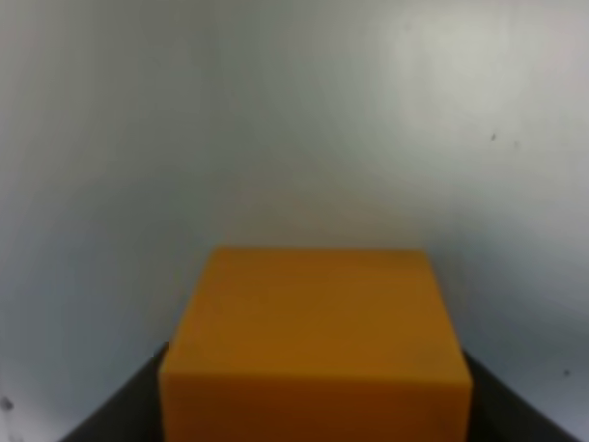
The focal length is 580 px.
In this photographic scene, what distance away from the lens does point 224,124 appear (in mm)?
102

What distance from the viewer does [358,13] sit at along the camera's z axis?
0.094 meters

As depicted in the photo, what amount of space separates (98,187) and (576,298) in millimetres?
91

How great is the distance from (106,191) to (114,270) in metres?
0.016

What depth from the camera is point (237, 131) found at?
102 millimetres

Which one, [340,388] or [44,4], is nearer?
[340,388]

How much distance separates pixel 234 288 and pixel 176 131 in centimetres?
3.0

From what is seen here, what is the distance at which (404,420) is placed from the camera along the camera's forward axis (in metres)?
0.074

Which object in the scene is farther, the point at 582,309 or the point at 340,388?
the point at 582,309

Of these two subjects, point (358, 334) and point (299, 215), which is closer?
point (358, 334)

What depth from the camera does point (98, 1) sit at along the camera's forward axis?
95mm

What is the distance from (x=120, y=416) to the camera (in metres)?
0.075

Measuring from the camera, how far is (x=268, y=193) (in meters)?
0.107

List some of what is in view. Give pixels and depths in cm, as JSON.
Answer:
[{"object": "orange block", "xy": [314, 345], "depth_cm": 7.9}]

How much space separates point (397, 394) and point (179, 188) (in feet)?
0.182

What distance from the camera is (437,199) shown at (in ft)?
0.343

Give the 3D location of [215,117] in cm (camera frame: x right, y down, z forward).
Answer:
(-1.4, -1.8, 10.1)

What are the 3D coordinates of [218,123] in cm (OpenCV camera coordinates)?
(-1.3, -1.7, 10.2)
